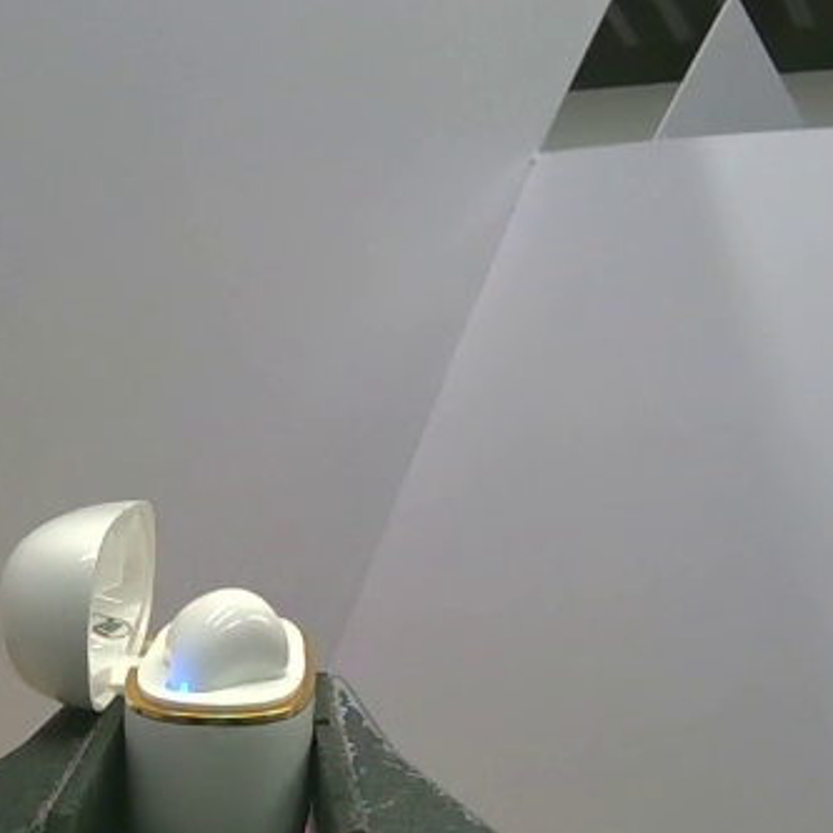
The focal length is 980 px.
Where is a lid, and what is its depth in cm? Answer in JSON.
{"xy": [76, 581], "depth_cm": 11.2}
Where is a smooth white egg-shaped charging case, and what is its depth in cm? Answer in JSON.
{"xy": [216, 694], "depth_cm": 11.1}
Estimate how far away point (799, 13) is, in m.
2.939
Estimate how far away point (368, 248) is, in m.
0.962
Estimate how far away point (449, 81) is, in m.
0.968
